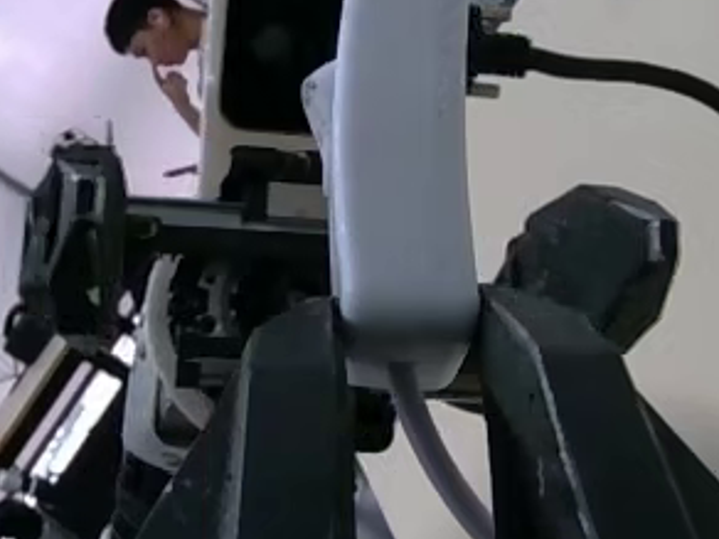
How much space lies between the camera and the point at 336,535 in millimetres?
64

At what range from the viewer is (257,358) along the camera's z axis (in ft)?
0.267

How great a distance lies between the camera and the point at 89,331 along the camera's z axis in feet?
0.556

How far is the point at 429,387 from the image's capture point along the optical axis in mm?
101

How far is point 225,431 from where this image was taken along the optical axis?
73mm

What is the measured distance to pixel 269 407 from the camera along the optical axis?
0.075 m

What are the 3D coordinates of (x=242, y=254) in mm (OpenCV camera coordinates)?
(-26, -3, 212)

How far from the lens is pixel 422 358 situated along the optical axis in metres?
0.097

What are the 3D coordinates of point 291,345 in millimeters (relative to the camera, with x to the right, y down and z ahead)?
(-6, 6, 84)

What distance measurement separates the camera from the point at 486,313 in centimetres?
9.6

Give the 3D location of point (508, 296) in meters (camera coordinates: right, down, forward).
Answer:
(0.014, 0.003, 0.097)

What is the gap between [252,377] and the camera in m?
0.078
